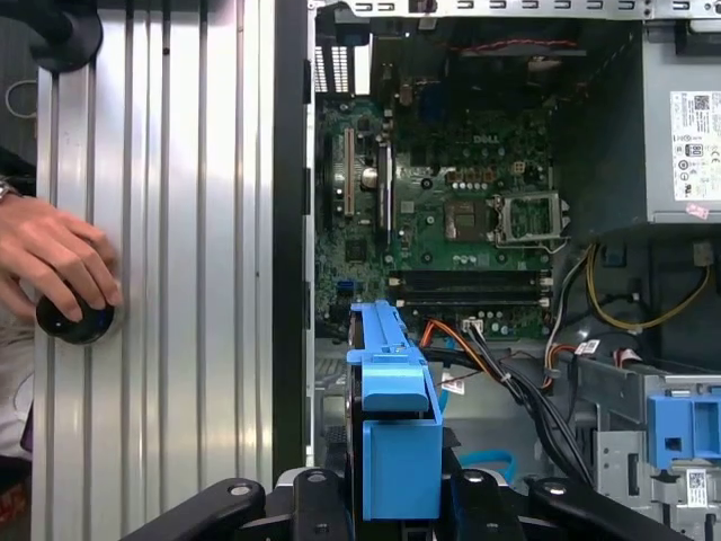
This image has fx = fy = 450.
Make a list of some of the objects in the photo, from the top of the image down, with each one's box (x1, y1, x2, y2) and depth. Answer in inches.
1. green motherboard: [315, 99, 558, 339], 17.6 in
2. blue plastic bracket: [347, 301, 429, 413], 4.6 in
3. black cable bundle: [471, 327, 594, 487], 13.9 in
4. blue plastic bracket: [647, 389, 721, 469], 11.5 in
5. blue cable: [459, 450, 517, 484], 18.0 in

